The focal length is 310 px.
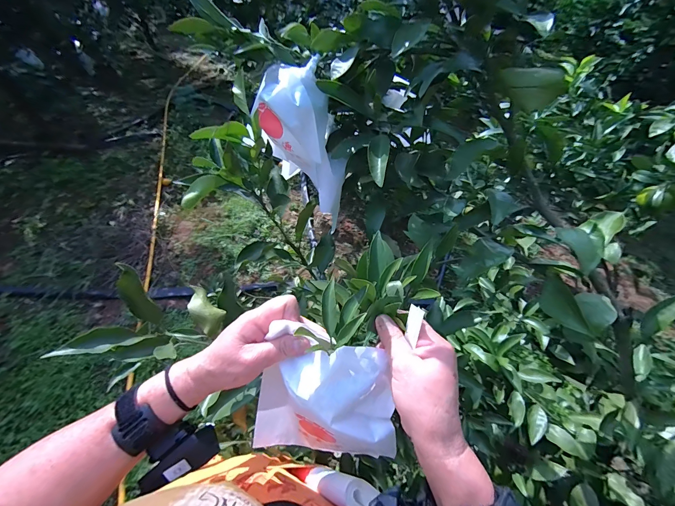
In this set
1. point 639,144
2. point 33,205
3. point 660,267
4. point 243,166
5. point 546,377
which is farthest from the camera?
point 660,267

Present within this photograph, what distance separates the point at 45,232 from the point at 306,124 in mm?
2061

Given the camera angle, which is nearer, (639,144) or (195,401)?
(195,401)

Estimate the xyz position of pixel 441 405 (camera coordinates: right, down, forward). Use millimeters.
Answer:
(82, 120, 245)

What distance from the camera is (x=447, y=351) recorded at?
0.269 metres

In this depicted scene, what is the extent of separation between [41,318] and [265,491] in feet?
5.365

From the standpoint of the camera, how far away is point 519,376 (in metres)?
0.633

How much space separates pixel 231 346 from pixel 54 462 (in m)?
0.163

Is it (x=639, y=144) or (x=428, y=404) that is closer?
(x=428, y=404)

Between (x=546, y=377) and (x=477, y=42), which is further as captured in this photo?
(x=546, y=377)

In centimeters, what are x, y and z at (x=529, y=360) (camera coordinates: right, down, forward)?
(42.0, 23.5, 68.7)

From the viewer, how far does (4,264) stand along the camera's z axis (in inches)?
60.95

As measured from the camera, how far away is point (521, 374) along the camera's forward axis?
2.087 ft

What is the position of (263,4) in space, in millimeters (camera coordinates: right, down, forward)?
(-342, -1139, 1434)

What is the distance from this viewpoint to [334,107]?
418 millimetres

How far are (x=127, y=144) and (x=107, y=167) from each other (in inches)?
11.29

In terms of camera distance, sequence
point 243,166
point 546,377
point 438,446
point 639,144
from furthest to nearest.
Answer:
point 639,144 → point 546,377 → point 243,166 → point 438,446

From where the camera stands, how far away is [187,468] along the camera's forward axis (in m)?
0.293

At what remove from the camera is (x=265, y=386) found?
342 mm

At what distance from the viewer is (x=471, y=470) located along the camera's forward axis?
240 mm

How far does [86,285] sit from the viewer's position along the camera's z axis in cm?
154.3

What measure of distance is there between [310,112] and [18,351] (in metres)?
1.689

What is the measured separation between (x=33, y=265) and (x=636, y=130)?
2.506 meters
